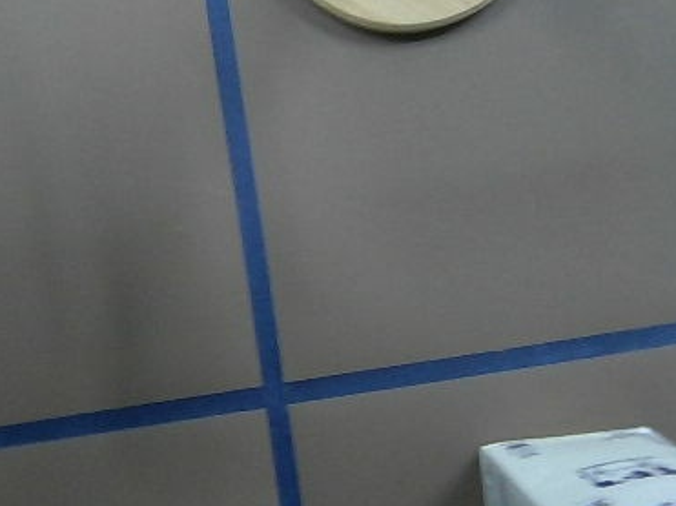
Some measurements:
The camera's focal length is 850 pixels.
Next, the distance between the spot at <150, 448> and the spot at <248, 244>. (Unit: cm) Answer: 9.8 centimetres.
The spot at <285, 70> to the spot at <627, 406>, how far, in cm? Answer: 20.7 centimetres.
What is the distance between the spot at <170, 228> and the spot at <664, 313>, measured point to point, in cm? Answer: 21.6 centimetres.
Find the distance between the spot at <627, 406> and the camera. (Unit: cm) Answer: 38.3 centimetres.
